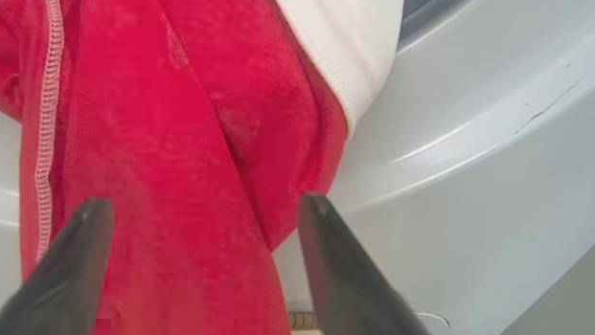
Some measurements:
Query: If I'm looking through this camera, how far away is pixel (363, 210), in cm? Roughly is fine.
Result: 26 centimeters.
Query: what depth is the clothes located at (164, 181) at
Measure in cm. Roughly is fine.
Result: 16 centimeters.
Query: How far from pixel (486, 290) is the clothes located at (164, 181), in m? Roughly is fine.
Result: 0.26 meters.
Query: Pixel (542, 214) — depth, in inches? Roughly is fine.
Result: 11 inches.
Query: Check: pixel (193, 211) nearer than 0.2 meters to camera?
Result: Yes.
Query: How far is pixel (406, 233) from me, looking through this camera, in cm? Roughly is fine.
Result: 28 centimeters.
